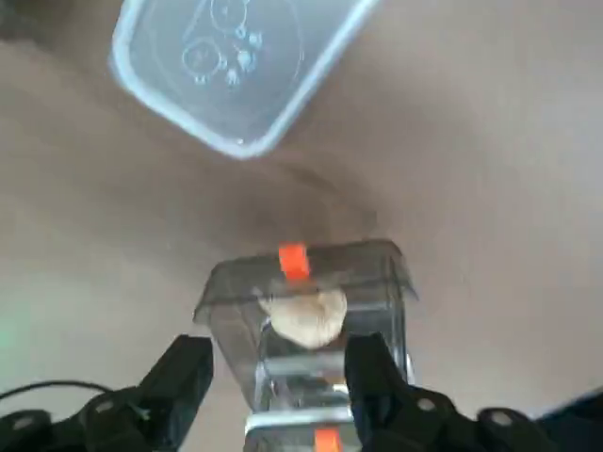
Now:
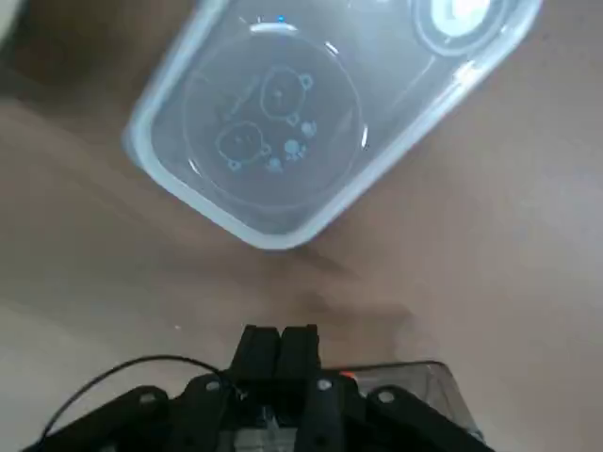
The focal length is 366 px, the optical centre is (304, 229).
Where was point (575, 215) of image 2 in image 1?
[521, 107]
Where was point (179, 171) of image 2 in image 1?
[156, 88]
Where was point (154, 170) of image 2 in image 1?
[135, 88]
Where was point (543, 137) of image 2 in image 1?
[473, 27]
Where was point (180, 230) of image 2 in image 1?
[165, 144]
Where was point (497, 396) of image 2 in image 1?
[481, 312]
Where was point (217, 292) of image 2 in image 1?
[203, 204]
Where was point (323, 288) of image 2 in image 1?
[294, 196]
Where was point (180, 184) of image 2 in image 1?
[158, 99]
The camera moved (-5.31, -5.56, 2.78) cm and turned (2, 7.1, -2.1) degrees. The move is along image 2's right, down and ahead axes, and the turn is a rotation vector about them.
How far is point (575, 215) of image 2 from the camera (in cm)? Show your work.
Same point in image 1: (521, 107)
Lens distortion: small
With the camera's turn undone = (521, 107) rotated by (-2, -7.1, 2.1) degrees = (466, 135)
Parallax in x = 466 − 575 = -109 px
Pixels from centre = 466 − 304 = 162 px
Depth = (focal length × move right − pixels from centre × move ahead) ÷ parallax = (366 × (-5.31) − 162 × 2.78) ÷ (-109) = (-1943.46 − 450.36) ÷ (-109) = -2393.82 ÷ (-109) = 22.0 cm
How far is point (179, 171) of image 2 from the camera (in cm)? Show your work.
Same point in image 1: (156, 88)
Lens distortion: small
With the camera's turn undone = (156, 88) rotated by (-2, -7.1, 2.1) degrees = (108, 88)
Parallax in y = 88 − 171 = -83 px
Pixels from centre = 88 − 229 = -141 px
Depth = (focal length × move down − pixels from centre × move ahead) ÷ parallax = (366 × (-5.56) − (-141) × 2.78) ÷ (-83) = (-2034.96 − (-391.98)) ÷ (-83) = -1642.98 ÷ (-83) = 19.8 cm
